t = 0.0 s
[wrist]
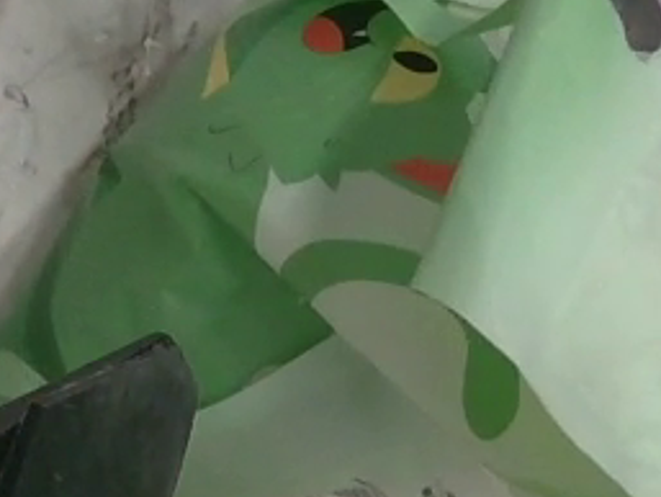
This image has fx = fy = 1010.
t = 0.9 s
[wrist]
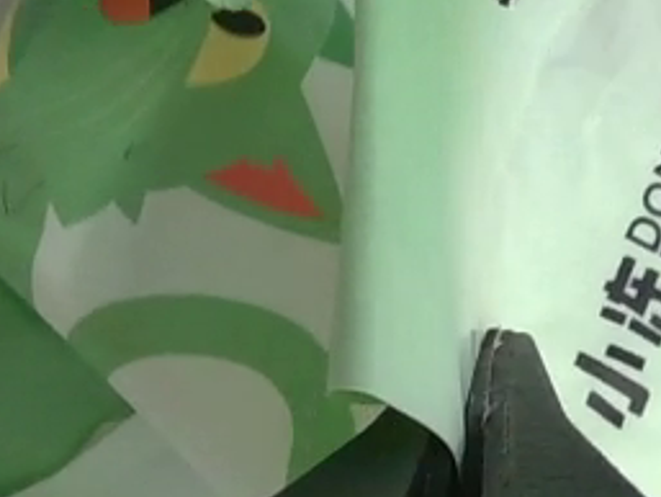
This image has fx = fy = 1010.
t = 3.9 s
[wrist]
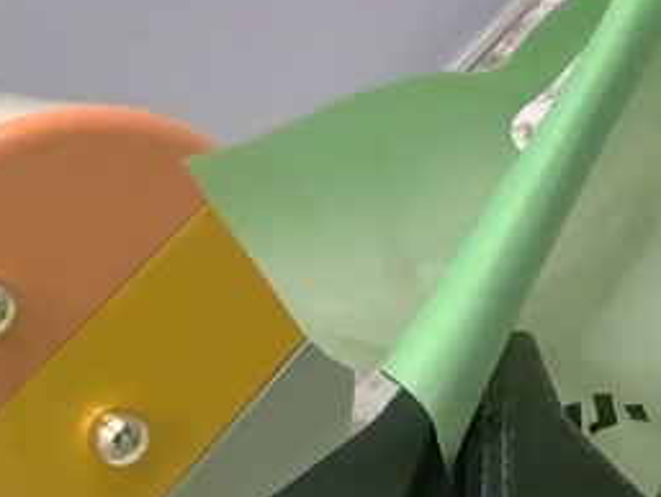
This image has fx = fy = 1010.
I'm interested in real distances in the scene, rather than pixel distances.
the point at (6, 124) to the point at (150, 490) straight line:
154 millimetres.
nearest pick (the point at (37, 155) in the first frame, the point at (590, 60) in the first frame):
The point at (590, 60) in the first frame.
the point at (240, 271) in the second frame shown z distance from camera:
207 millimetres.
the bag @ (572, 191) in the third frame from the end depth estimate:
197 millimetres.
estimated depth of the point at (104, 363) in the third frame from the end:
134 millimetres.
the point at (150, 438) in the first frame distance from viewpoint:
141 millimetres.
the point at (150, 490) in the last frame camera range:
427 millimetres.
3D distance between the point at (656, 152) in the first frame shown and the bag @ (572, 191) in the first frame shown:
39 millimetres.
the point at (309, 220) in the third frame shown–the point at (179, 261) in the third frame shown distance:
237 millimetres.
